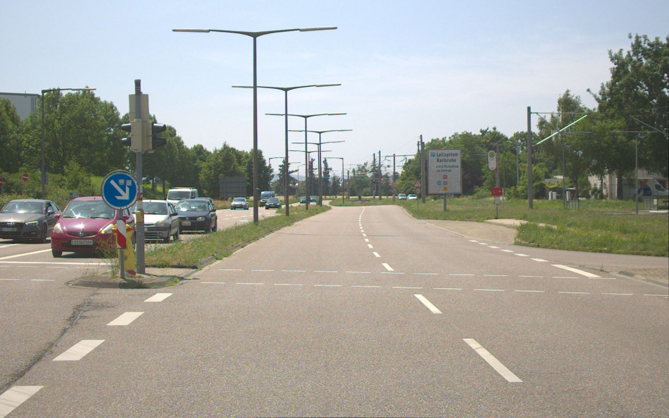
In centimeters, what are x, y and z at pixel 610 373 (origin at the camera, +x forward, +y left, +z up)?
(1042, -243, -147)

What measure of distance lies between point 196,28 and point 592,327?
41590 mm

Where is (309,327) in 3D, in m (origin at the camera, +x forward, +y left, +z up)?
(13.76, 0.27, -1.41)

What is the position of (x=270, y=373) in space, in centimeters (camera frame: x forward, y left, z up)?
(1023, 53, -144)

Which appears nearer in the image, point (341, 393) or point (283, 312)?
point (341, 393)

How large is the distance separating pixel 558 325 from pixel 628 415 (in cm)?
582

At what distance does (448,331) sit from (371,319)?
1535mm

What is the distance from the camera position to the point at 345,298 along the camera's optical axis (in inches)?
695

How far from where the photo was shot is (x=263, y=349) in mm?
11791

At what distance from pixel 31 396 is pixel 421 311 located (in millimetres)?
7629

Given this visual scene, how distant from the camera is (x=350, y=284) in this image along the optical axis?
20.9 m

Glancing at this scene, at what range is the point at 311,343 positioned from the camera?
40.1ft

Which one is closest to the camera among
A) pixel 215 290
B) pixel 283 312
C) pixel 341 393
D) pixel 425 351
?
pixel 341 393

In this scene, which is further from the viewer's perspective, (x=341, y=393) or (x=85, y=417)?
(x=341, y=393)

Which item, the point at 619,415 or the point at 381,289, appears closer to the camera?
the point at 619,415

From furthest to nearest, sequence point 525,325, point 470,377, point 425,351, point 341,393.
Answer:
point 525,325, point 425,351, point 470,377, point 341,393

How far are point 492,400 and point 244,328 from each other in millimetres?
5000

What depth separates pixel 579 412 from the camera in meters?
8.47

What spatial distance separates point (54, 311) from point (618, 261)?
17.0 m

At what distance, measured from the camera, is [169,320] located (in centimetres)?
1444

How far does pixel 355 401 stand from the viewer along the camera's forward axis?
9.05 metres

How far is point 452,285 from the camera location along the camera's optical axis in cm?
2064

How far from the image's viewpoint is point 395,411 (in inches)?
337
